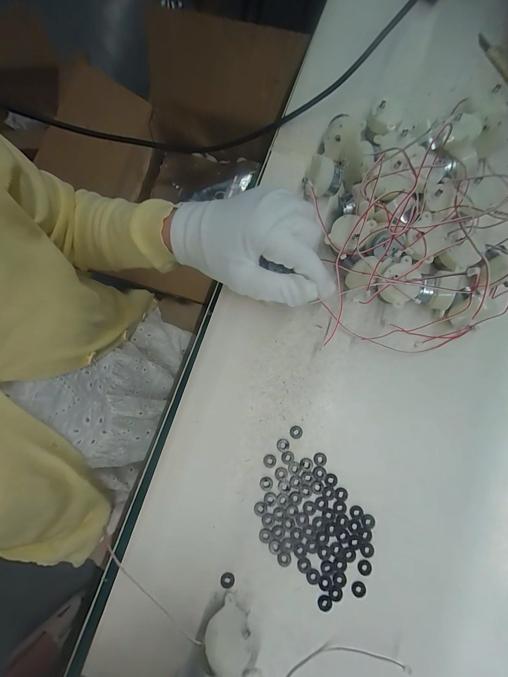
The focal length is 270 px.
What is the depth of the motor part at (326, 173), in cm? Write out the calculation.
Edge pixels: (318, 154), (318, 198)
Actual span ≈ 4.2 cm
Span in pixels = 198 - 154 = 44 px
Distance = focal length × actual span / span in pixels = 270 × 4.2 / 44 = 25.8 cm
